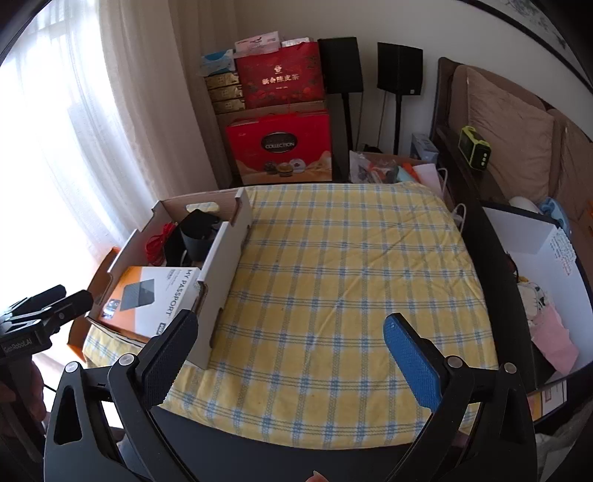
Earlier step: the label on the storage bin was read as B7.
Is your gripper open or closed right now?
It's open.
How far away does point (x=337, y=223) sit from the point where this was shot? A rough figure will do. Answer in a sentence.
It's 35 cm away.
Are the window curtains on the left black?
No, they're pale.
Which of these two is further from the camera: point (x=105, y=201), point (x=287, y=298)? Answer in a sentence.
That's point (x=105, y=201).
Is the gap between the camera and the checked desk seen at (x=353, y=266) smaller than 14 cm? Answer yes or no.
No.
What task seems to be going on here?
It isn't clear, but it may be moving items between the open box and the cloth-covered table.
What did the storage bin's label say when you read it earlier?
B7
